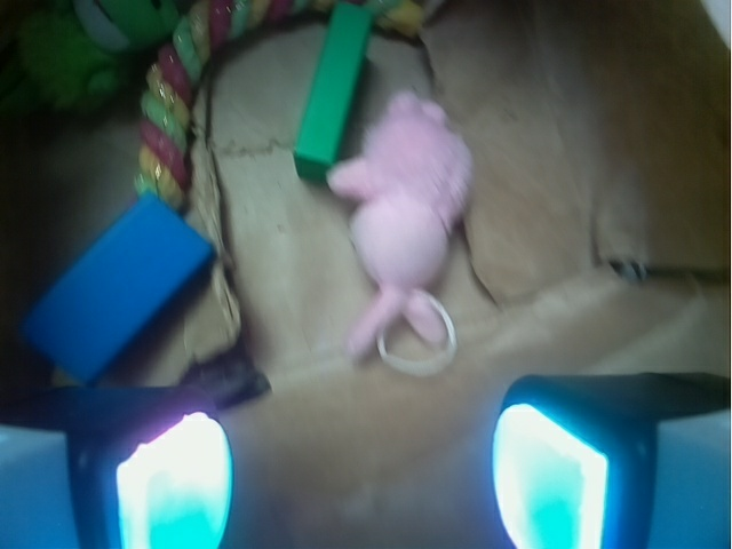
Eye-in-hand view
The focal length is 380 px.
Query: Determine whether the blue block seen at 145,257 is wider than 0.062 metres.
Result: no
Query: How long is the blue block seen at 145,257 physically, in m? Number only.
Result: 0.064
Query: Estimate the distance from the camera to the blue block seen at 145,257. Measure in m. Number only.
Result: 0.127
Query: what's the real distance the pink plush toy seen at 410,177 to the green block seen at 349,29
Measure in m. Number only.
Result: 0.062
